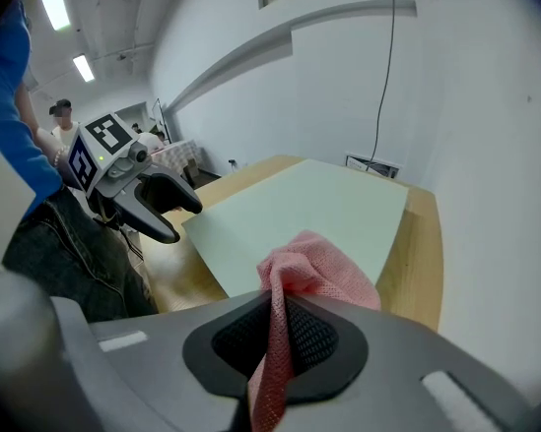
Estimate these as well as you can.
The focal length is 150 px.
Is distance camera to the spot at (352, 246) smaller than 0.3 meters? yes
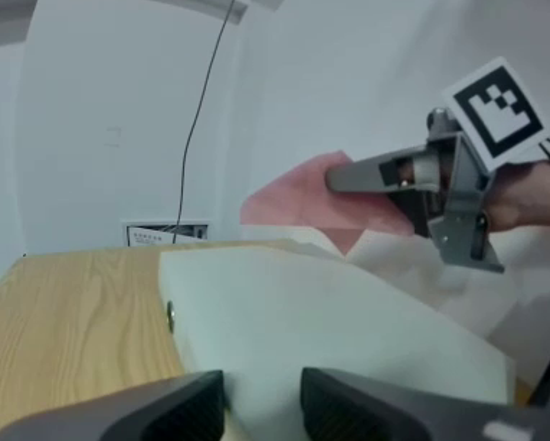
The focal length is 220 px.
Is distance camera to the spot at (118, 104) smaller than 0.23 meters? no
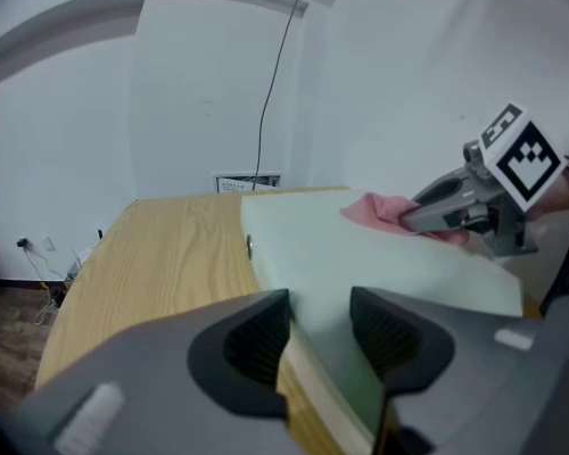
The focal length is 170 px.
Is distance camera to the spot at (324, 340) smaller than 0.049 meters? no
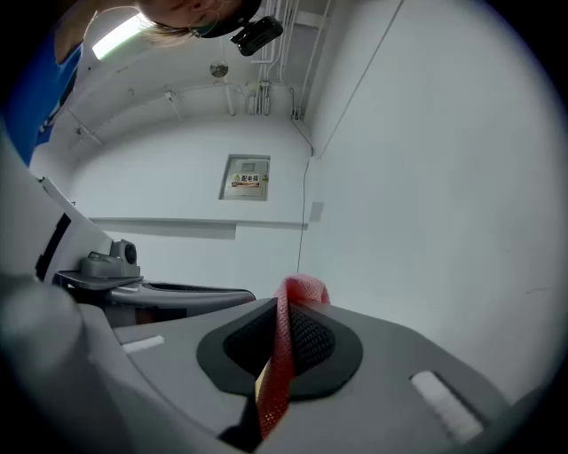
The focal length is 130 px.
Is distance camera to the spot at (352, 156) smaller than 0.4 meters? no
